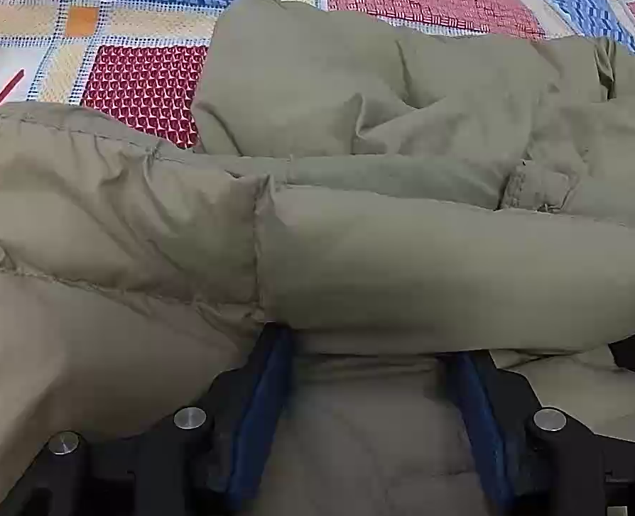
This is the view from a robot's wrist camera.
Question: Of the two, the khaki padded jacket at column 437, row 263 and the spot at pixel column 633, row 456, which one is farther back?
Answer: khaki padded jacket at column 437, row 263

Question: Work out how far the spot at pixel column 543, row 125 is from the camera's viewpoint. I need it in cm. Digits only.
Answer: 13.6

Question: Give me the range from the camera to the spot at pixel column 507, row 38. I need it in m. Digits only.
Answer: 0.180

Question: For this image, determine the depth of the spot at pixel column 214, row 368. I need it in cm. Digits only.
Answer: 10.4

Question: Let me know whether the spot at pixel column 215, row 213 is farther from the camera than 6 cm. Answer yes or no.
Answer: yes

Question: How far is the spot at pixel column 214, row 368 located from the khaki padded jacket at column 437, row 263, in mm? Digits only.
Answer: 59

